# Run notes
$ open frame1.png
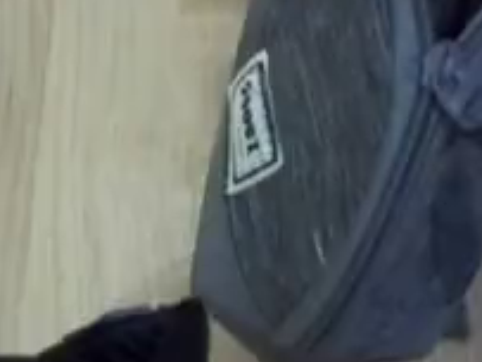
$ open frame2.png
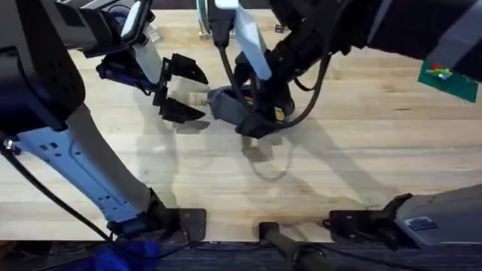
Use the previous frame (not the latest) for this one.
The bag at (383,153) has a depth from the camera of 19.6 centimeters.
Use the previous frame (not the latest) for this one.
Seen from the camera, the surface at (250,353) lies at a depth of 25.2 centimeters.
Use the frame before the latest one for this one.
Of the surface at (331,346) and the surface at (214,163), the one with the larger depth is the surface at (214,163).
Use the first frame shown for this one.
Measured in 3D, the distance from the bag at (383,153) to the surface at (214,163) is 8.0 centimeters.
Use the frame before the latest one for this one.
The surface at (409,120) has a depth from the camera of 19.4 centimeters.
